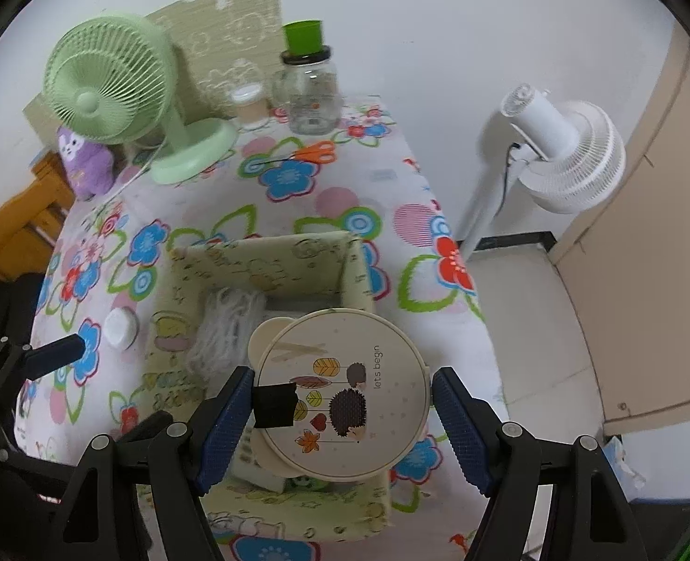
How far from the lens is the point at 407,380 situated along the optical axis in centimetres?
11.2

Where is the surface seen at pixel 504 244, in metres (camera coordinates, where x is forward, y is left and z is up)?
(1.136, -0.707, 0.167)

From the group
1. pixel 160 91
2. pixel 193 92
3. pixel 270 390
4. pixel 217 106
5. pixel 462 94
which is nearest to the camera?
pixel 270 390

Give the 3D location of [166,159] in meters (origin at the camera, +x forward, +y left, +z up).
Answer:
(0.397, 0.307, 0.215)

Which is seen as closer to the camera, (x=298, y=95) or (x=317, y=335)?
(x=317, y=335)

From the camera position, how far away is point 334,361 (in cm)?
11.4

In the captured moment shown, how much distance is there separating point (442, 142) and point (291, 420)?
71.0 centimetres

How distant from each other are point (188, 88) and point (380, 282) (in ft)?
1.665

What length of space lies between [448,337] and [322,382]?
182 millimetres

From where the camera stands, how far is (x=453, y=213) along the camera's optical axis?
88.4 centimetres

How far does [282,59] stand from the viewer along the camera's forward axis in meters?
0.313

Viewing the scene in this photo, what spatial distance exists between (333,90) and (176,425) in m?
0.440

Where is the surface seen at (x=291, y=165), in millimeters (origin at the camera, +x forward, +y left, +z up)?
(383, 76, 165)

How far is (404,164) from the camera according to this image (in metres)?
0.373

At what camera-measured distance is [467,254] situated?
2.664 ft

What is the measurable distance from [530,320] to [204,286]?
1.175 m

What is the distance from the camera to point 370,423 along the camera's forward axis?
104mm

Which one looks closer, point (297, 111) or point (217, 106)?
point (297, 111)

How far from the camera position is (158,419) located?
4.15 inches

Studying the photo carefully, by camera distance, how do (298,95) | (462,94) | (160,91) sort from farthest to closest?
(462,94) → (298,95) → (160,91)

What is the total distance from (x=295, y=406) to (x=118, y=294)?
0.349 meters

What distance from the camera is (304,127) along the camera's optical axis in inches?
15.84

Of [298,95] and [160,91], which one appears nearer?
[160,91]
